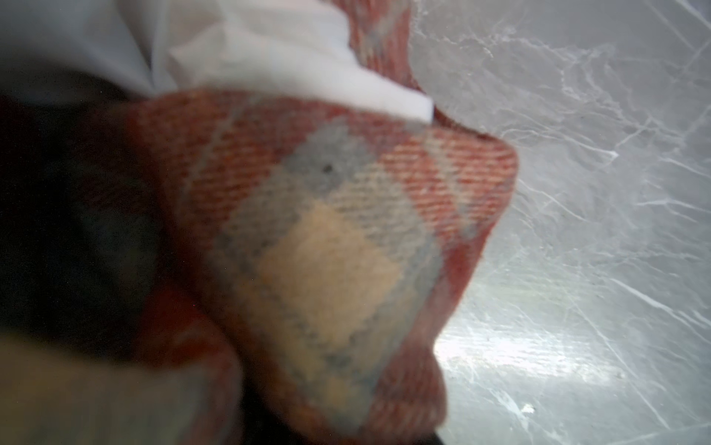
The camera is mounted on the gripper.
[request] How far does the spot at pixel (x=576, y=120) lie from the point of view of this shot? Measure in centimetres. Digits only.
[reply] 14.1
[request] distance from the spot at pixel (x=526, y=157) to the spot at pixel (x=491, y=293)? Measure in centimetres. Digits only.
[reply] 8.1
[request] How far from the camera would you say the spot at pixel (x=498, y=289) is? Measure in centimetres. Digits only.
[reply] 15.8
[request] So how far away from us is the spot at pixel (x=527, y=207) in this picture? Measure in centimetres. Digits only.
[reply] 15.0
